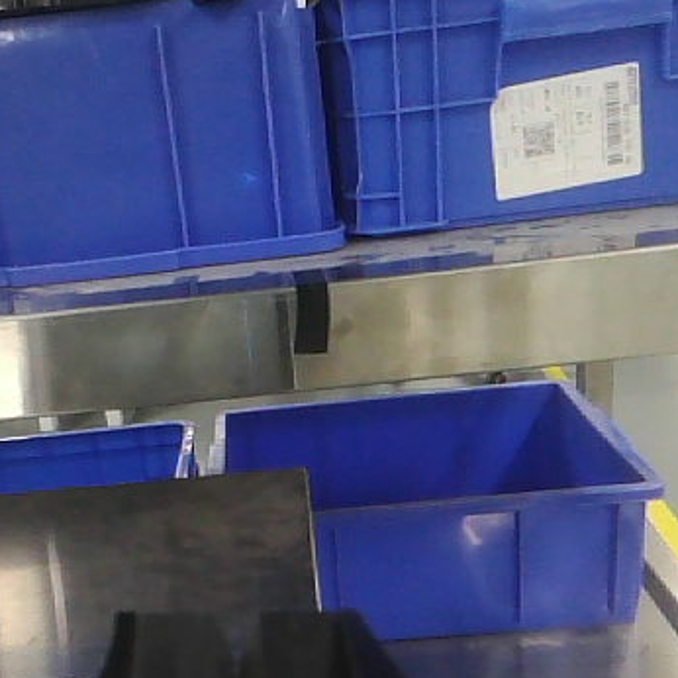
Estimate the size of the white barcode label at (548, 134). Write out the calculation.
Real size ~ 9.8 cm
Opposite edges: (493, 145), (641, 117)
Size in the image = sqrt((641 - 493)**2 + (145 - 117)**2) = 151 px
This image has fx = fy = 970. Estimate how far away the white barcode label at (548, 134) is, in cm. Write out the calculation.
Distance = focal length * real size / size in the image = 970 * 9.8 / 151 = 63.0 cm
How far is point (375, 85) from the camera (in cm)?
64.2
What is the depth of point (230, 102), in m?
0.652
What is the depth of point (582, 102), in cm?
65.0
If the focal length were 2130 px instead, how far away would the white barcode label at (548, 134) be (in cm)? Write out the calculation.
Distance = focal length * real size / size in the image = 2130 * 9.8 / 151 = 138.2 cm
